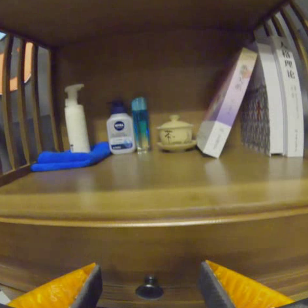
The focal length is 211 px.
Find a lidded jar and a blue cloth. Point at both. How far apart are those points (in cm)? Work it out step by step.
Lidded jar: at (175, 133), depth ≈ 40.8 cm
Blue cloth: at (70, 159), depth ≈ 37.9 cm
Difference in the image plane ≈ 21.1 cm
Depth difference = 40.8 − 37.9 = 2.9 cm
Distance = √(difference in the image plane² + depth difference²) = √(21.1² + 2.9²) = 21.3 cm
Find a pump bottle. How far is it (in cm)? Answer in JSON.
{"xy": [76, 120], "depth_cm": 42.7}
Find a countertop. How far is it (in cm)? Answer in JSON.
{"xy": [169, 189], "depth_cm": 21.4}
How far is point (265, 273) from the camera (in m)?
0.167
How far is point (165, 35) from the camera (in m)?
0.396
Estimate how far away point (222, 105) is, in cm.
31.4
